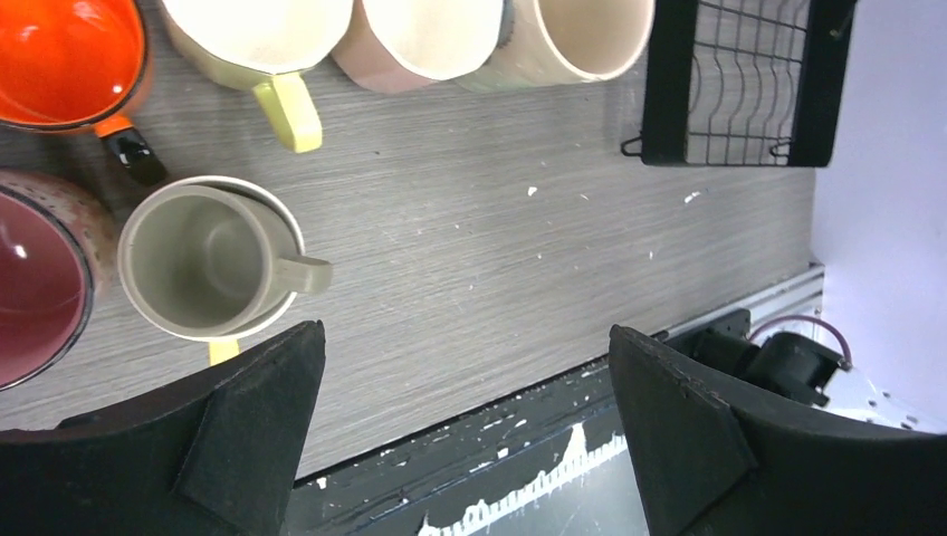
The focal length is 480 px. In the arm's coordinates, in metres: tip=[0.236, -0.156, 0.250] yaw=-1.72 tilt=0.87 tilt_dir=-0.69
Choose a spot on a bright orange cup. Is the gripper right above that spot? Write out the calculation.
Bright orange cup: pixel (74, 41)
Where the gripper would land: (300, 251)
Gap right in the picture ≈ -0.115 m
Gap up in the picture ≈ 0.123 m
Picture right, in the arm's axes = (cos(yaw), sin(yaw)) = (cos(-1.72), sin(-1.72)) = (-0.149, -0.989)
Picture up, in the arm's axes = (-sin(yaw), cos(yaw)) = (0.989, -0.149)
Move = gap right * picture right + gap up * picture up = -0.115 * (-0.149, -0.989) + 0.123 * (0.989, -0.149) = (0.139, 0.095) m
Target = tip + move = (0.236, -0.156) + (0.139, 0.095) = (0.375, -0.061) m
Distance to move = sqrt(0.139^2 + 0.095^2) = 0.168 m
Lined up (within 0.02 m)? 0.168 >= 0.02, so no
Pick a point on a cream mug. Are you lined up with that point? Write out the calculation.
Cream mug: pixel (570, 41)
Where the gripper would land: (300, 251)
Gap right in the picture ≈ 0.172 m
Gap up in the picture ≈ 0.146 m
Picture right, in the arm's axes = (cos(yaw), sin(yaw)) = (cos(-1.72), sin(-1.72)) = (-0.149, -0.989)
Picture up, in the arm's axes = (-sin(yaw), cos(yaw)) = (0.989, -0.149)
Move = gap right * picture right + gap up * picture up = 0.172 * (-0.149, -0.989) + 0.146 * (0.989, -0.149) = (0.119, -0.192) m
Target = tip + move = (0.236, -0.156) + (0.119, -0.192) = (0.355, -0.348) m
Distance to move = sqrt(0.119^2 + (-0.192)^2) = 0.226 m
Lined up (within 0.02 m)? 0.226 >= 0.02, so no
